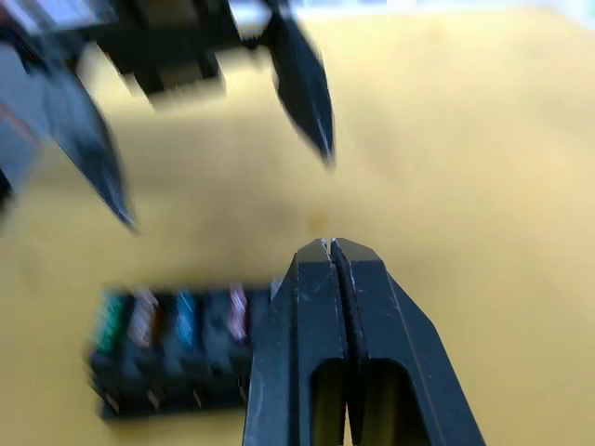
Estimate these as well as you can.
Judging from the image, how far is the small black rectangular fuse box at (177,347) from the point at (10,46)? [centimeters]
11.9 cm.
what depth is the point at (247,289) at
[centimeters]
14.7 cm.
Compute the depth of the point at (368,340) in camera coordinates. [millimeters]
61 mm.
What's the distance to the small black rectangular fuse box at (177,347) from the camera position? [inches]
5.0 in.
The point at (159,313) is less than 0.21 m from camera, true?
Yes.
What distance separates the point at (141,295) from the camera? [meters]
0.138 m.
